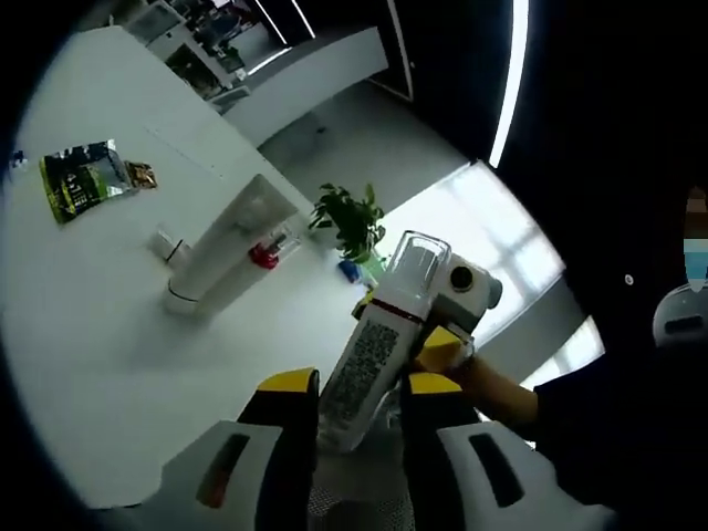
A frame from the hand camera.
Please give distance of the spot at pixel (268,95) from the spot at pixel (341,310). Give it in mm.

2750 millimetres

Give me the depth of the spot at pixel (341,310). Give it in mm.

790 millimetres

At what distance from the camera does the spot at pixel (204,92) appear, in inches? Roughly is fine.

72 inches

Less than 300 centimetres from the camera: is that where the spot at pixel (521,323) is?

yes

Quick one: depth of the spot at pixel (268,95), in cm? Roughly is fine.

211 centimetres

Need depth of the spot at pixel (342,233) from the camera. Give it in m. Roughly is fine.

1.01 metres

